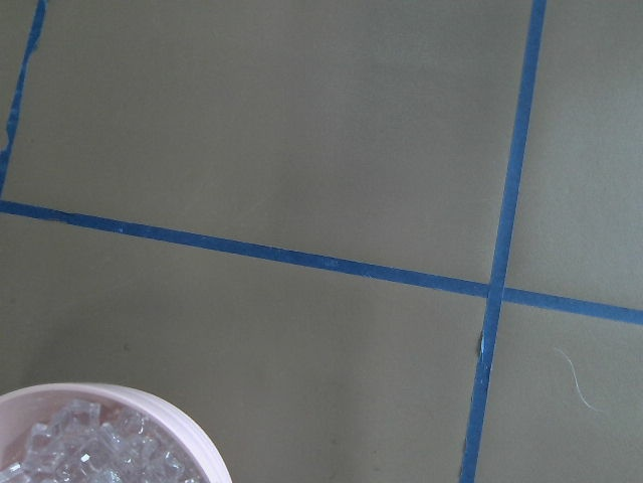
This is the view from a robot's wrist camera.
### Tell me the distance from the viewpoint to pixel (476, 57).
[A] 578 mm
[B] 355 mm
[B] 355 mm

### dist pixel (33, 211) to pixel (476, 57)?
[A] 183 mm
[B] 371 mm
[B] 371 mm

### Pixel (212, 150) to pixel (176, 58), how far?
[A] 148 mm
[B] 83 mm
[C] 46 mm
[B] 83 mm

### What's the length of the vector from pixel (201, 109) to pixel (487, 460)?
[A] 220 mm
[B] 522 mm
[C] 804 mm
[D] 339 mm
[D] 339 mm

